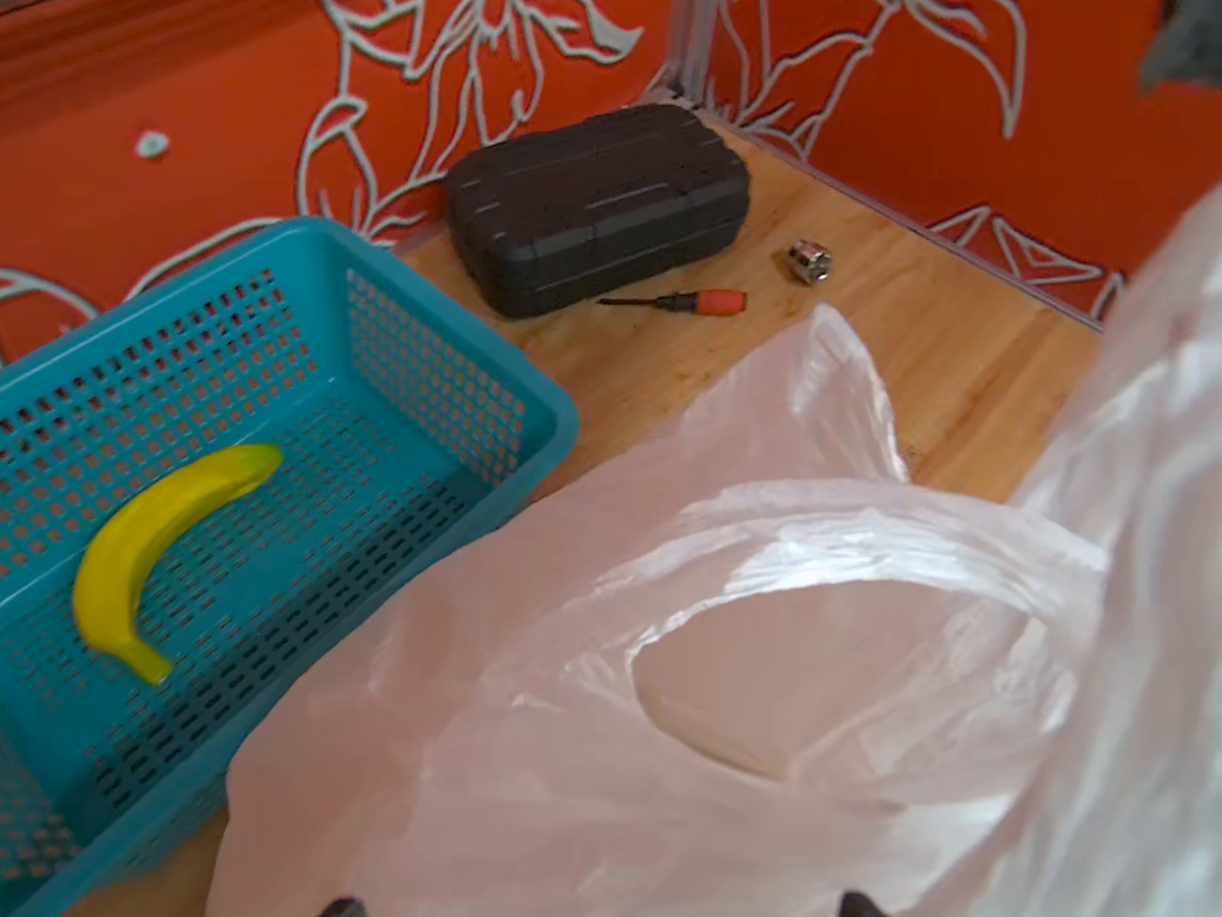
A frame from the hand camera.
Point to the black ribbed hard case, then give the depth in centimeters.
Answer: 599,205, 54cm
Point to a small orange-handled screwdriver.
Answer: 673,301
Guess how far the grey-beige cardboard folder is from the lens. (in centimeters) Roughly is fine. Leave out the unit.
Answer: Not in this picture.
